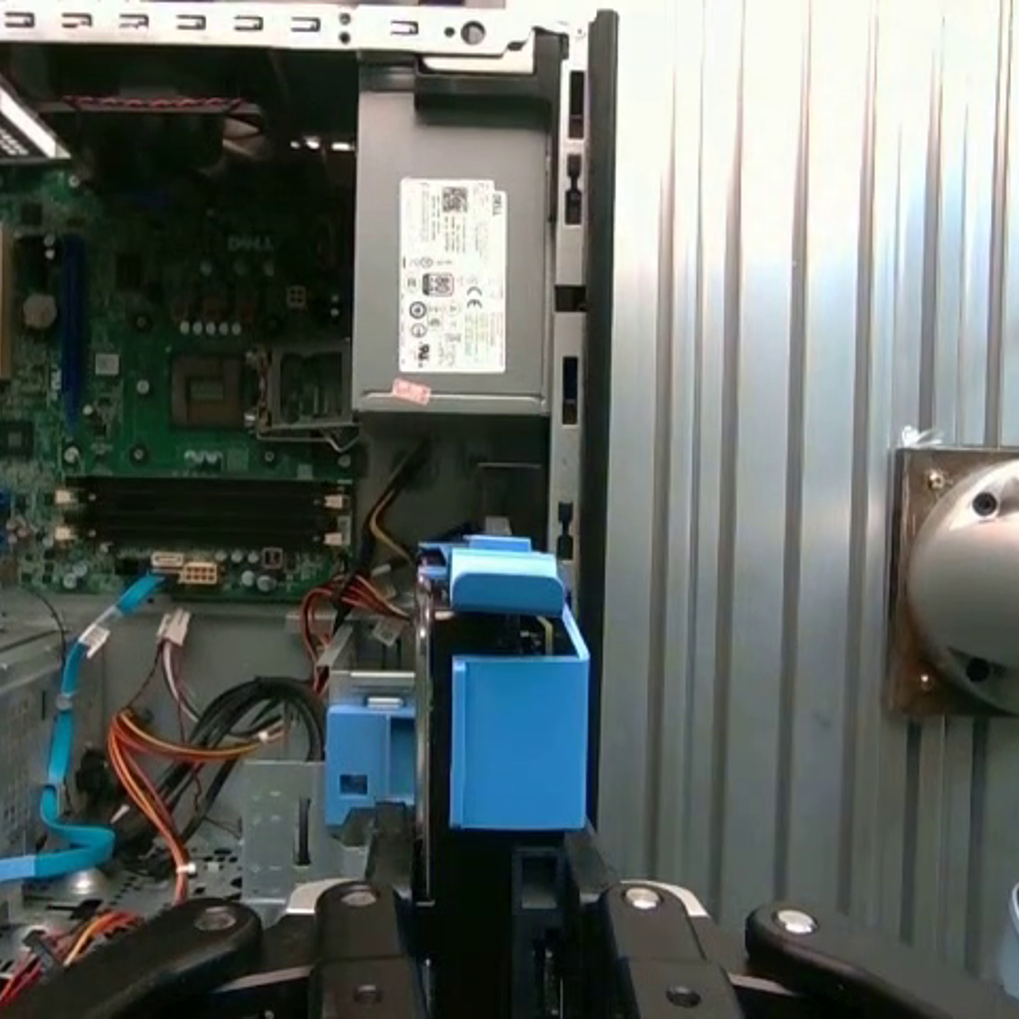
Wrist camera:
Is the sign of range_to(the grey power supply) minus range_to(the disk) positive or negative?
(A) positive
(B) negative
A
If the disk and the grey power supply swapped places, would the disk look smaller to the camera afterward?
(A) no
(B) yes
B
With scissors working up from the picture's bottom, which of the grey power supply or the disk do they reach first?
(A) the grey power supply
(B) the disk
B
A scanner reads this picture one horizontal line at a time, beginning with the bottom line. Which of the grey power supply or the disk does it reach first?
(A) the grey power supply
(B) the disk
B
